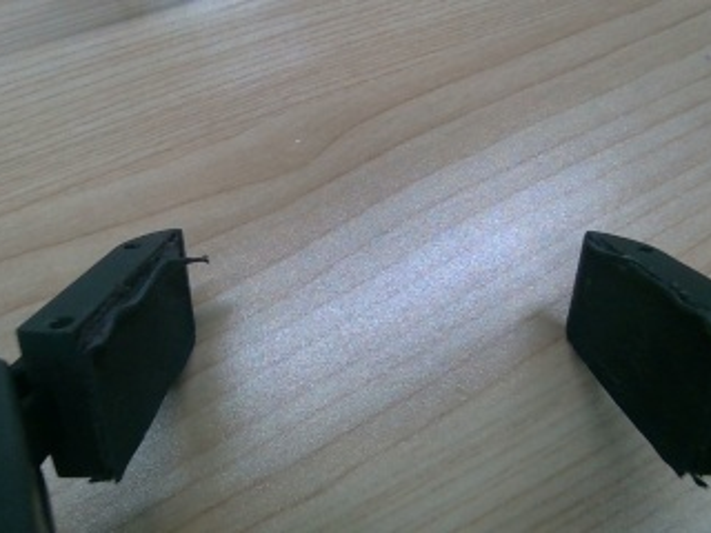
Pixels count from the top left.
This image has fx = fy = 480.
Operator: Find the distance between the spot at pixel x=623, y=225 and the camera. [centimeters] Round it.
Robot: about 12 centimeters
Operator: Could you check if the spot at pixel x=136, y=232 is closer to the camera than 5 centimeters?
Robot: no
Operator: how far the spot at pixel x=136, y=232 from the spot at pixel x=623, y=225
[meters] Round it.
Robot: about 0.12 meters
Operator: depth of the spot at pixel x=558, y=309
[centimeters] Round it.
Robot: about 11 centimeters
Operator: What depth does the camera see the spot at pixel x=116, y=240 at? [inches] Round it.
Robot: about 4 inches
